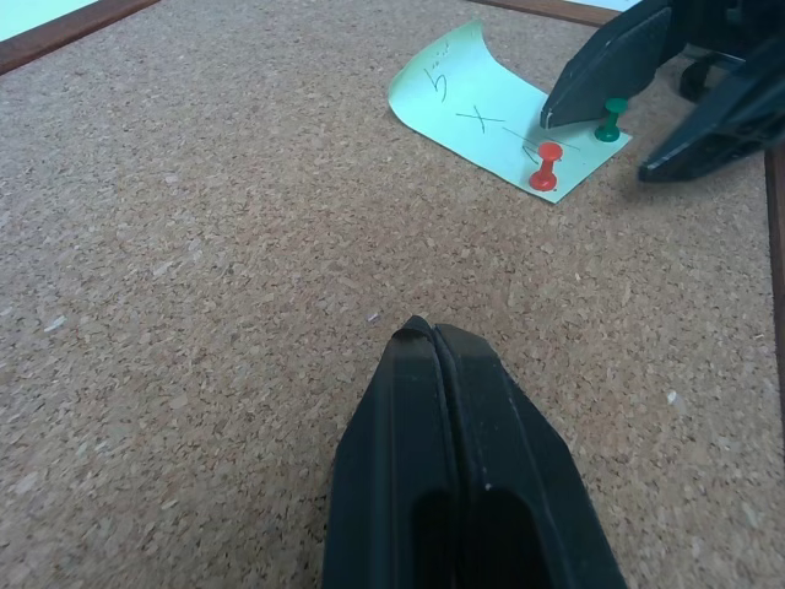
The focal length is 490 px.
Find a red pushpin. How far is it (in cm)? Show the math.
Pixel: (543, 178)
Edges: (540, 191), (554, 142)
Span in pixels = sqrt((554 - 540)^2 + (191 - 142)^2) = 51 px
Physical span: about 1.4 cm
Depth = focal length * physical span / span in pixels = 490 * 1.4 / 51 = 13.5 cm
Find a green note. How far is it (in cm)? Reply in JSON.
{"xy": [454, 95], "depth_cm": 17.6}
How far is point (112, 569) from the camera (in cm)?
7.9
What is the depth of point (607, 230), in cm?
13.5
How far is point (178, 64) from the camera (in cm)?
18.6
